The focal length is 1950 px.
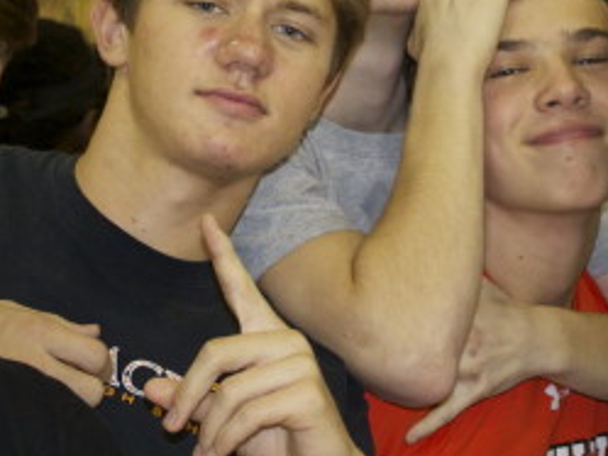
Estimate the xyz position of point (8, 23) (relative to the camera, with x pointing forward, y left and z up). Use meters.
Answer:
(2.58, 0.39, 0.27)

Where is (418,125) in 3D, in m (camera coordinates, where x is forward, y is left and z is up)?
(3.10, -0.18, 0.16)

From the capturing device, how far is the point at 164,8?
9.95ft

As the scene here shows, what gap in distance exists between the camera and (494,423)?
3405mm

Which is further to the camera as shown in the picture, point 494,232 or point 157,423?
point 494,232

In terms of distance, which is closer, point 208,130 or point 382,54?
point 208,130

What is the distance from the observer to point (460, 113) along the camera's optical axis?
308cm

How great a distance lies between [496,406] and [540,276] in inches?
10.6

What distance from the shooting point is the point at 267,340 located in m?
2.60

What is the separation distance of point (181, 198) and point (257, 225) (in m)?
0.27

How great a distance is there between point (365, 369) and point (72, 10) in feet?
13.6

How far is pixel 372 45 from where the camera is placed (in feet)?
11.5

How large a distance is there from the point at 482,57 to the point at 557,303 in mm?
667

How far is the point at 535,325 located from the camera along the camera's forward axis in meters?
3.29

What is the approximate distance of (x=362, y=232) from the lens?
10.8 ft

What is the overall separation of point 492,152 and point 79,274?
2.75 ft

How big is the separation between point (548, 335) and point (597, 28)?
59cm

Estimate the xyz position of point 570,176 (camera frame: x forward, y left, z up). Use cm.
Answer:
(339, -46, 9)

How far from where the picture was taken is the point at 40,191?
121 inches

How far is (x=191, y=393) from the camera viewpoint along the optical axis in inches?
98.8

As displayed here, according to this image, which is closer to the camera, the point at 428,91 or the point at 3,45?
the point at 3,45
